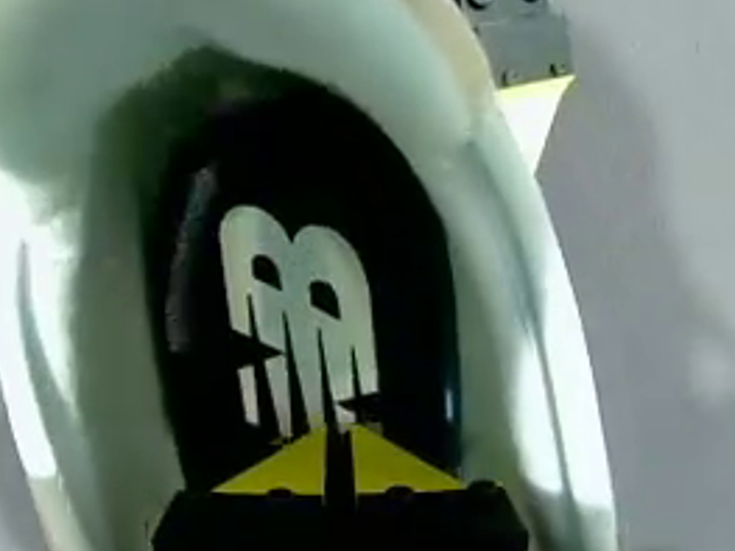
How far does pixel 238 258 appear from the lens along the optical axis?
110 millimetres

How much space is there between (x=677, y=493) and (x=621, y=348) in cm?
6.1

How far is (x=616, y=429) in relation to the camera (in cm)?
16.6

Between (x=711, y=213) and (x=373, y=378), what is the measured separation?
123 millimetres

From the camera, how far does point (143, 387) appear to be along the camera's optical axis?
0.325 ft

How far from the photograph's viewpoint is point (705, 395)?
16.9 centimetres

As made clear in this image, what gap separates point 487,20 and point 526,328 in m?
0.066

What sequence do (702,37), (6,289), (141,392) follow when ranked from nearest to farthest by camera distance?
(6,289), (141,392), (702,37)

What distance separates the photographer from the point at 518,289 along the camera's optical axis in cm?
6.8

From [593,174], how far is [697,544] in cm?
13.9

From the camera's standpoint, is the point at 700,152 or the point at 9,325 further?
the point at 700,152

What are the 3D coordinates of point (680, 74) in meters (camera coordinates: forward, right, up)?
(0.158, 0.098, 0.060)

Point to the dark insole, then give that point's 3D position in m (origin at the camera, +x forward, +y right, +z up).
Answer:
[286,300], at (0.112, -0.015, -0.005)

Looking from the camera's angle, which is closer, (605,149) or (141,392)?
(141,392)

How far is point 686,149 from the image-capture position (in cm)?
16.0

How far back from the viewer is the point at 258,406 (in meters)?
0.115

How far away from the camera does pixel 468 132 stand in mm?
57

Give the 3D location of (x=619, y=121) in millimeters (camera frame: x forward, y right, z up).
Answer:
(157, 74, 43)
